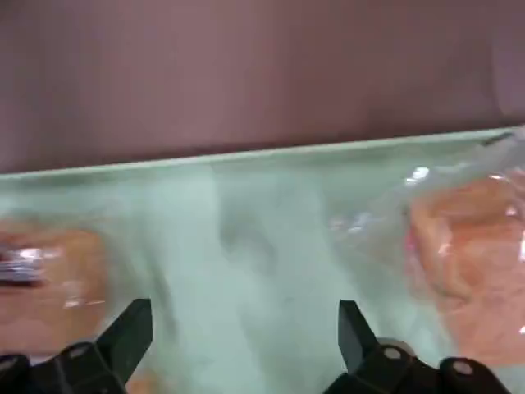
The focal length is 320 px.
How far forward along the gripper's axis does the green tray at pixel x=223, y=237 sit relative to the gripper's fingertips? 4.4 cm more.
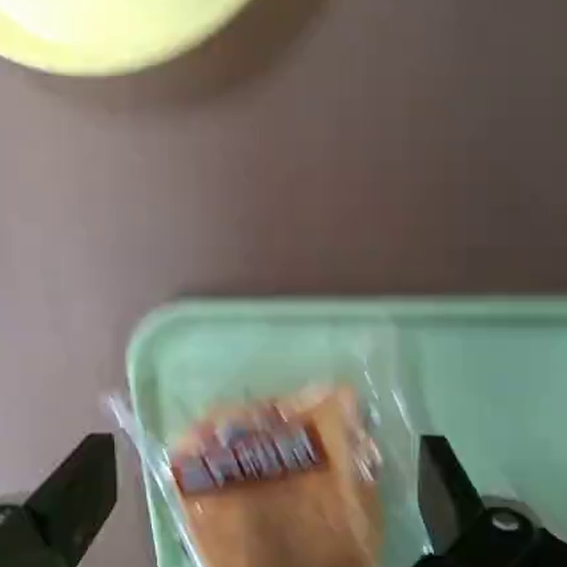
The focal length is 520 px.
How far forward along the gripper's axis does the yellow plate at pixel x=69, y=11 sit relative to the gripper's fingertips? 6.8 cm more.
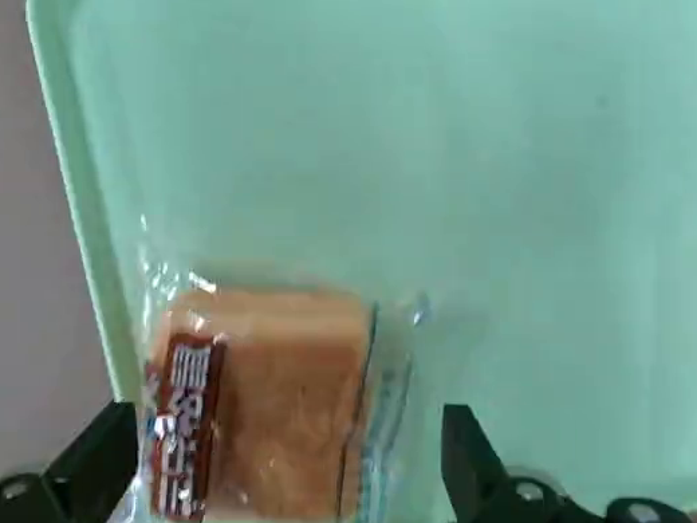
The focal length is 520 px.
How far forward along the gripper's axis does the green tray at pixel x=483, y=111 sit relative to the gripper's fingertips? 5.8 cm more.
